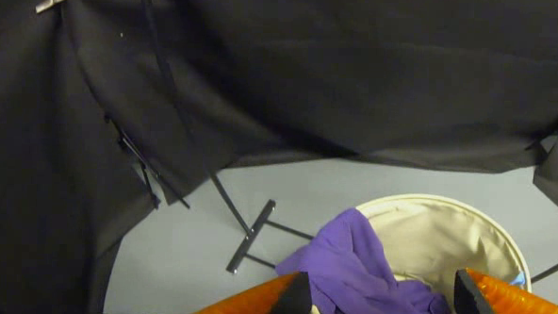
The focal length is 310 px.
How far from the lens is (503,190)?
910 mm

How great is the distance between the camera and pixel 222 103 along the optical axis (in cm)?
91.2

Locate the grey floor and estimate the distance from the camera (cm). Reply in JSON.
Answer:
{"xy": [176, 255], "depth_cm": 105.8}

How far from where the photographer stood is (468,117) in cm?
78.4

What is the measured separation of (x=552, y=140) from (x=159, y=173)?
61.36 inches

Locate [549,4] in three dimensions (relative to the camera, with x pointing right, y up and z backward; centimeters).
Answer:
(64.1, 45.0, -42.8)

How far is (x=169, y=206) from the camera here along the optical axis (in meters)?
1.216

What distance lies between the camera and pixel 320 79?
2.541ft

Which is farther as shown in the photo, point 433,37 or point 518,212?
point 518,212

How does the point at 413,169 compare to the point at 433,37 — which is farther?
the point at 413,169

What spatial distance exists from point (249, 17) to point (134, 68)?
0.420 m

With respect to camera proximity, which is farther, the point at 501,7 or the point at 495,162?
the point at 495,162

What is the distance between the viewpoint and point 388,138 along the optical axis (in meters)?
0.900

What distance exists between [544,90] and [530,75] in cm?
10.4

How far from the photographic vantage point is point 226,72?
2.671ft

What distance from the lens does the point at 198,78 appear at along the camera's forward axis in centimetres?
84.9

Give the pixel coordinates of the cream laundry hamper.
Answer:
(441, 234)

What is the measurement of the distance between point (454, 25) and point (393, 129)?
409mm

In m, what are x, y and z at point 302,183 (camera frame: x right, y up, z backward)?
(0.083, -0.110, -1.109)
